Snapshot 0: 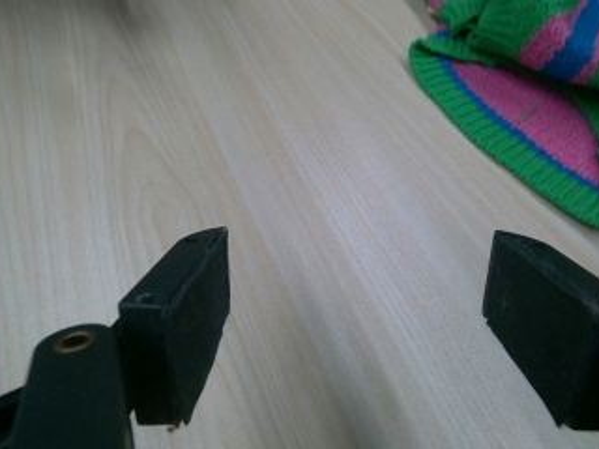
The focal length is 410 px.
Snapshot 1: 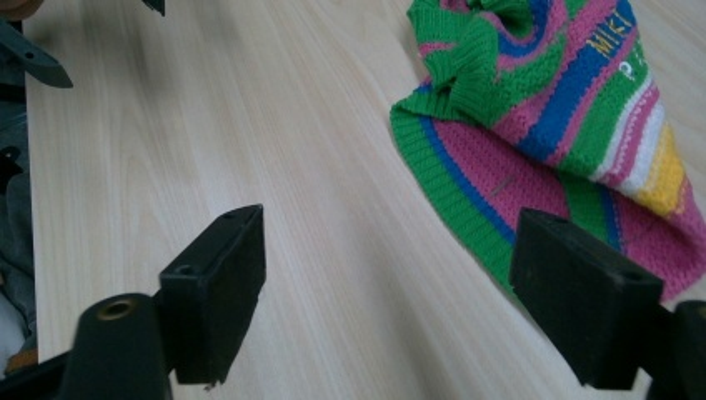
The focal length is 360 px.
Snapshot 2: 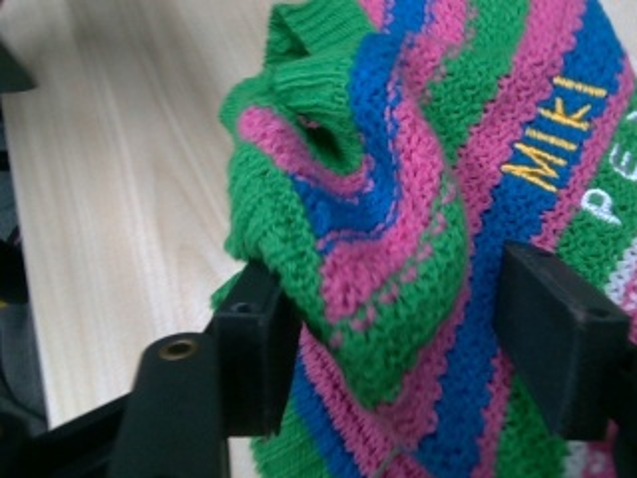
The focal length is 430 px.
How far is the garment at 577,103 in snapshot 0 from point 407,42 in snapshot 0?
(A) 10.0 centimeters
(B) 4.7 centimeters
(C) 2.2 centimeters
A
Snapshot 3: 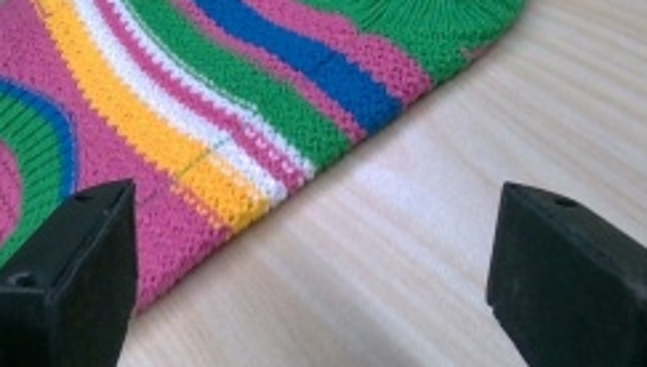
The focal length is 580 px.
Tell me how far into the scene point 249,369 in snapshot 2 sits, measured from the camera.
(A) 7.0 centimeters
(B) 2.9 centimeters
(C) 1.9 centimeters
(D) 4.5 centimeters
A
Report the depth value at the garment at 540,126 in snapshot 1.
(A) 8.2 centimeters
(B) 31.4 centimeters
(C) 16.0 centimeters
C
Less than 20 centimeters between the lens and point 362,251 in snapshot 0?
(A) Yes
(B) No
A
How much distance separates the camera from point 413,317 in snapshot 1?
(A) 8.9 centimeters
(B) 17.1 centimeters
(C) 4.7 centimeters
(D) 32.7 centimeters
B
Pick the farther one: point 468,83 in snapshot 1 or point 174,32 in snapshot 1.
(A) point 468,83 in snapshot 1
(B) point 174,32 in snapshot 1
B
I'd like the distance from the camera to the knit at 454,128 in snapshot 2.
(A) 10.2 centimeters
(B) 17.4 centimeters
A
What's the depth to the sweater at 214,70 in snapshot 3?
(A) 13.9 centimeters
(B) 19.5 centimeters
B
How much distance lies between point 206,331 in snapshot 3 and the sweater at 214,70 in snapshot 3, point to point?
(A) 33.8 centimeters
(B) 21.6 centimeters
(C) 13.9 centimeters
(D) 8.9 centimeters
D
